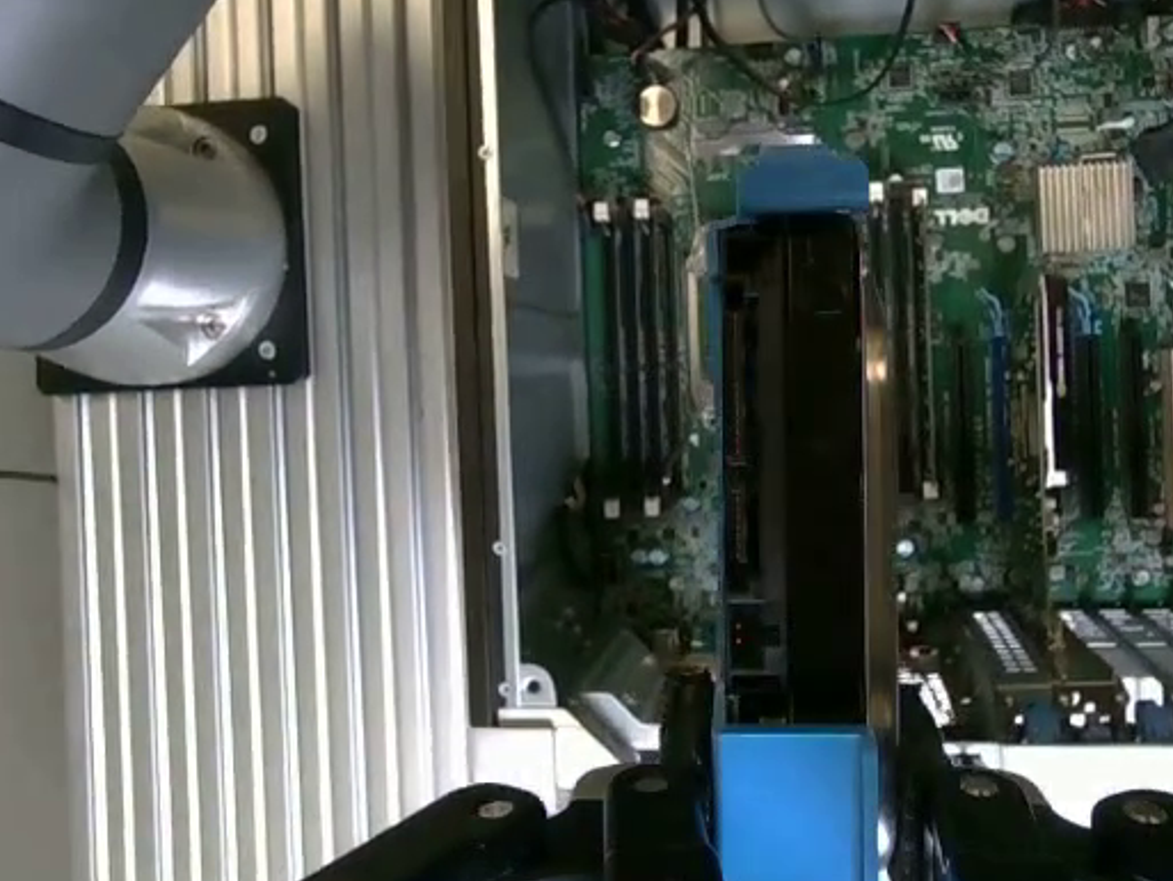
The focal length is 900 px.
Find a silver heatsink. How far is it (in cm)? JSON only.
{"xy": [1087, 207], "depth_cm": 43.3}
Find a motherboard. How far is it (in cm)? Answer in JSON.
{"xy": [1020, 110], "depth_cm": 44.4}
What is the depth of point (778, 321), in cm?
11.6
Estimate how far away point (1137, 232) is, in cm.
43.8
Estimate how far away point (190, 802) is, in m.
0.508
